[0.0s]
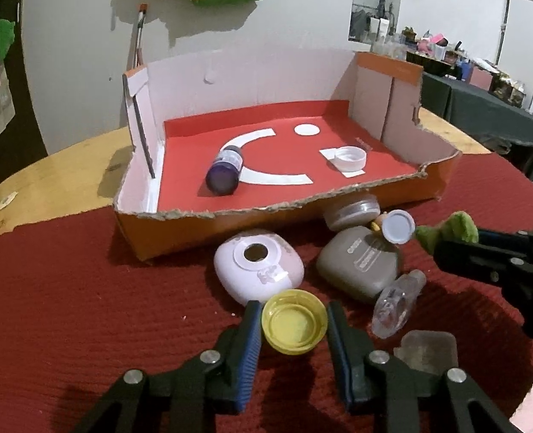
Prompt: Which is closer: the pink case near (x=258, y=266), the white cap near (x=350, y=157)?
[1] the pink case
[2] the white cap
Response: 1

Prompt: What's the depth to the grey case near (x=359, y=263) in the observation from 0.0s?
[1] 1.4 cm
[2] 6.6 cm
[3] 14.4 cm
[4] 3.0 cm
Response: 3

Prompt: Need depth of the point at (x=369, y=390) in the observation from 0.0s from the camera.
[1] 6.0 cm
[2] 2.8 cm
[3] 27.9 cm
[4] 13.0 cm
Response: 1

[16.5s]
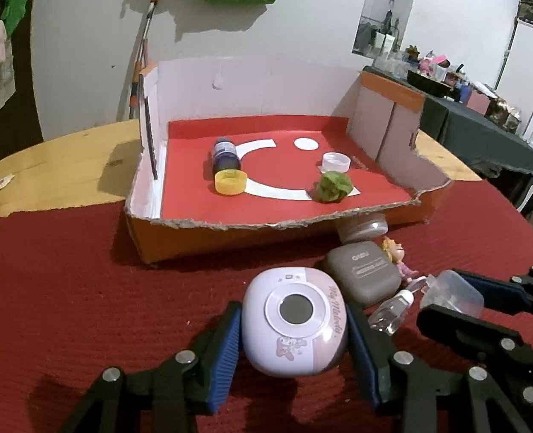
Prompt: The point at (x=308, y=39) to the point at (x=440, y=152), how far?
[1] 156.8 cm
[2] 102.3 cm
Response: 2

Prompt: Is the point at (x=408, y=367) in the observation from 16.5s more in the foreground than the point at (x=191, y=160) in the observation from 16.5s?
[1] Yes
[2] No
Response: 1

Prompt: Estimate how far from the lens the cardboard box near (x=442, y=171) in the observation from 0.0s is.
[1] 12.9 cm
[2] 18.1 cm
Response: 2

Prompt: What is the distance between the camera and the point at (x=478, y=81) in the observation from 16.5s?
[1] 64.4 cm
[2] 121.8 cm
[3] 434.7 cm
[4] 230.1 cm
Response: 2

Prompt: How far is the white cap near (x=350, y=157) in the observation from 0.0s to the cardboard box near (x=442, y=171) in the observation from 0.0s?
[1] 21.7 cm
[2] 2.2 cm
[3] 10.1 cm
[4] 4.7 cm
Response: 3

